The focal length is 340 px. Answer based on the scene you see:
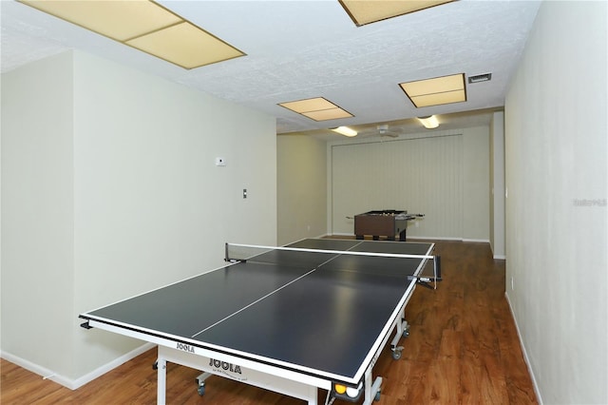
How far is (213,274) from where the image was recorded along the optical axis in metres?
2.50

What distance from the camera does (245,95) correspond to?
3.69 metres

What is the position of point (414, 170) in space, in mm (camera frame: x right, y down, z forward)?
(2895, -832, 8844)

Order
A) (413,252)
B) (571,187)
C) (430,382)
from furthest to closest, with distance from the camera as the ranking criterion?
(413,252), (430,382), (571,187)

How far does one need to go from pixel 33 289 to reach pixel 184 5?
2.43 meters

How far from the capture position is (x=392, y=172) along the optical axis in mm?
9117

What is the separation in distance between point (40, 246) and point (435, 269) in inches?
117

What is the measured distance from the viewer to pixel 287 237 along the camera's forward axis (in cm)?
756

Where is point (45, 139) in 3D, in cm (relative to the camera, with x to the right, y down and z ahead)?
(-198, -48, 258)

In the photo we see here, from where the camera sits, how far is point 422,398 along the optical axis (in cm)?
218

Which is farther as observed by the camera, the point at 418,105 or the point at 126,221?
the point at 418,105

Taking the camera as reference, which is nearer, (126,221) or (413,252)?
(126,221)

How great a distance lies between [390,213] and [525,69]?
17.0ft

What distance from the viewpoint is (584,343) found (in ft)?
4.22

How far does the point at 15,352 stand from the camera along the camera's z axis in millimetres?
2781

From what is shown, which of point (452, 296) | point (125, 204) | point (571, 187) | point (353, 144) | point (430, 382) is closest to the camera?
point (571, 187)

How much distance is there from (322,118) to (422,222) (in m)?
5.11

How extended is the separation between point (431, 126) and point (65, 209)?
688 centimetres

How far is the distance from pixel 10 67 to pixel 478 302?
5108 millimetres

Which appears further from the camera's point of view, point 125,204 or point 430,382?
point 125,204

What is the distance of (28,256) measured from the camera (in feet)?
8.84

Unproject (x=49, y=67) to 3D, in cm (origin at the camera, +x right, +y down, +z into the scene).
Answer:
(-191, -102, 254)

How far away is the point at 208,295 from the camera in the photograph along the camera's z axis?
2.02 metres
